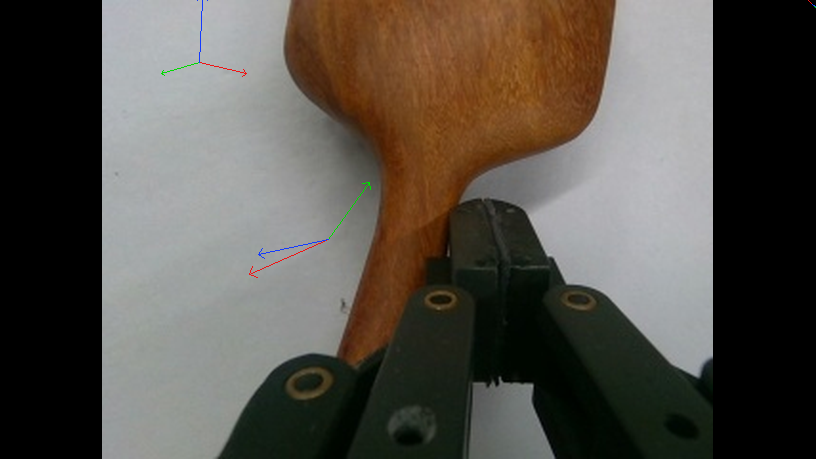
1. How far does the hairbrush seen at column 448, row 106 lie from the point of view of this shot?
About 3.4 inches.
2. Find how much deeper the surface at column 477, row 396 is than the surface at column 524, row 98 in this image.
About 1.0 inches.
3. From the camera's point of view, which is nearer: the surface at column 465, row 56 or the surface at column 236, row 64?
The surface at column 465, row 56.
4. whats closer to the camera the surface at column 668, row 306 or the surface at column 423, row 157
The surface at column 423, row 157.
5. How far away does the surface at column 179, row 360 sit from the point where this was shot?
About 4.4 inches.
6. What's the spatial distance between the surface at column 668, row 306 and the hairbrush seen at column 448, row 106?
About 3.6 inches.
